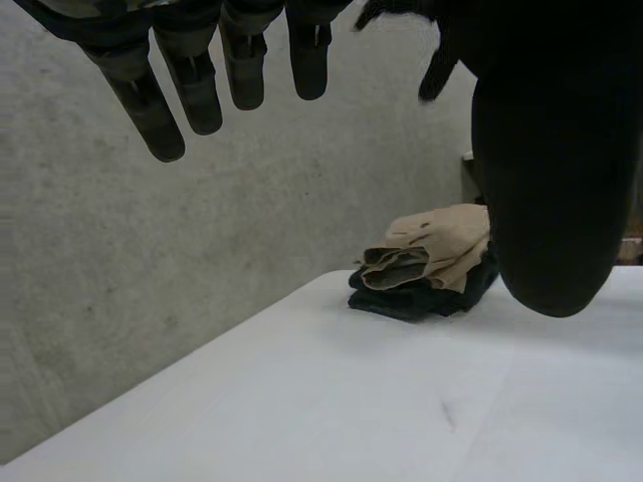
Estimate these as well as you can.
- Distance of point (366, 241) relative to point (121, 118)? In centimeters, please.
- Roughly 71.7 centimeters
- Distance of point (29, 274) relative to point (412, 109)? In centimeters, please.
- Roughly 123.0 centimeters
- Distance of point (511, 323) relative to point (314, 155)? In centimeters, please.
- Roughly 65.0 centimeters
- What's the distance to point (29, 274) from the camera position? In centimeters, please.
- Roughly 56.3 centimeters
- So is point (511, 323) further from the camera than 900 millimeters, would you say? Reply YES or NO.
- NO
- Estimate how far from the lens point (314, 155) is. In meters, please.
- Roughly 1.017 meters
